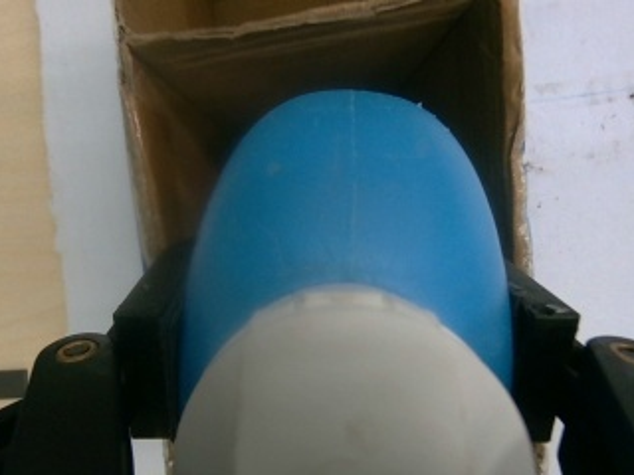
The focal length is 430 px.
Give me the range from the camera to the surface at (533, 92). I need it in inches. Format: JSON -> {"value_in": 10.8}
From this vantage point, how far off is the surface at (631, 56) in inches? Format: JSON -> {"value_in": 10.8}
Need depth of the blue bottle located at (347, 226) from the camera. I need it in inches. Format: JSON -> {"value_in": 2.7}
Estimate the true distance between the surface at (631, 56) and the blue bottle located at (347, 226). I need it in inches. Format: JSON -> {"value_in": 11.6}
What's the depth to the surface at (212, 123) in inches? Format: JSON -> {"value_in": 6.6}
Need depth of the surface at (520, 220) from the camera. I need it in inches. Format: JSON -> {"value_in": 4.1}
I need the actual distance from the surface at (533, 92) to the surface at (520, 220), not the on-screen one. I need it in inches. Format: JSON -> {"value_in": 8.2}
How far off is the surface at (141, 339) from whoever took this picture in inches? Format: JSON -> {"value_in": 2.7}
